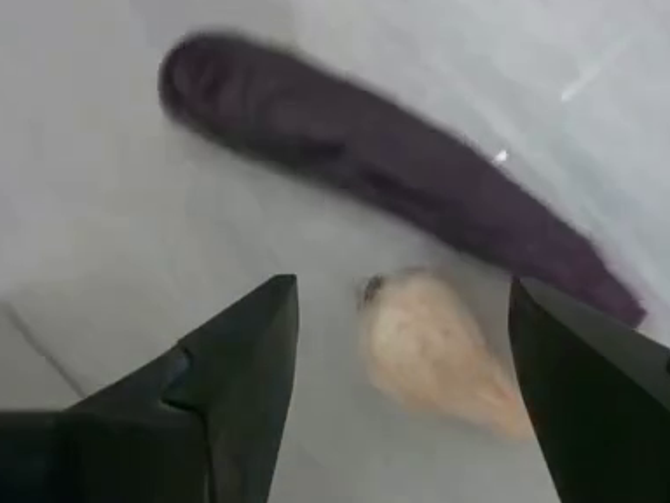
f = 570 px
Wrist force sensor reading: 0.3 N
1. In the real world, how wide is the pale garlic bulb seen at 433,353 in centimetres?
3.1 cm.
2. real length of the pale garlic bulb seen at 433,353 in centimetres?
5.9 cm.
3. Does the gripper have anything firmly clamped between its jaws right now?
No, the jaws are open and nothing appears to be clamped between them.
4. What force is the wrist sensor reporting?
0.3 N
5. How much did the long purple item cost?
The photo can't tell me that.
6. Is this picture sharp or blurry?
It is rather blurry, with soft edges and little fine detail.
